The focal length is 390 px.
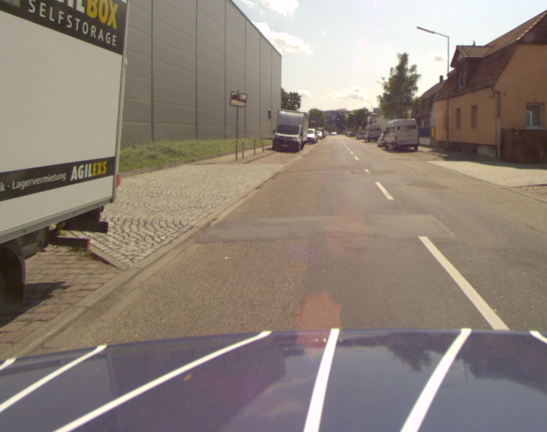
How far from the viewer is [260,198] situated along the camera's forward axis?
10.3 metres

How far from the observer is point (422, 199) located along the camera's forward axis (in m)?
8.37

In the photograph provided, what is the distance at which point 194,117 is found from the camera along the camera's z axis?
75.4ft

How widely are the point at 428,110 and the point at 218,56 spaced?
3472cm

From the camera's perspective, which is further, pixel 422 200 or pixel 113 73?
pixel 422 200

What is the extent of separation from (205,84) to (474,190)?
744 inches

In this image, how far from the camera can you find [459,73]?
24140 mm

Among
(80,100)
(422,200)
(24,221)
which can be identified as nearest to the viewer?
(24,221)

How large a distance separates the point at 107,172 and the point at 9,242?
1.35 metres

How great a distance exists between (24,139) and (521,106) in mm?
21586

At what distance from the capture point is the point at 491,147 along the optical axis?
63.7 ft

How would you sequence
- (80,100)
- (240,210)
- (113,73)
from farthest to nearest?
(240,210) > (113,73) > (80,100)

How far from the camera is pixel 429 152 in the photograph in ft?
79.3

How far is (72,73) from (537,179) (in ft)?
40.8

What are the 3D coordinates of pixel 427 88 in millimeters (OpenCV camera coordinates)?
(25481, -20488, 58070)

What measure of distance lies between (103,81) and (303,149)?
97.7 feet

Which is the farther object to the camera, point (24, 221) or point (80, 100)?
point (80, 100)

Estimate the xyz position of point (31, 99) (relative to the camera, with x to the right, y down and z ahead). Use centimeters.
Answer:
(-186, -94, 327)

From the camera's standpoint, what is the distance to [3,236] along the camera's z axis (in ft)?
10.9

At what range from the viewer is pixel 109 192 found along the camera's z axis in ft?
15.4

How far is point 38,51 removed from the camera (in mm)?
3228

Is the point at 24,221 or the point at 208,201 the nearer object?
the point at 24,221

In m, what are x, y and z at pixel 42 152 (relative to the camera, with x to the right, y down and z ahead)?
(-1.87, -0.56, 3.53)
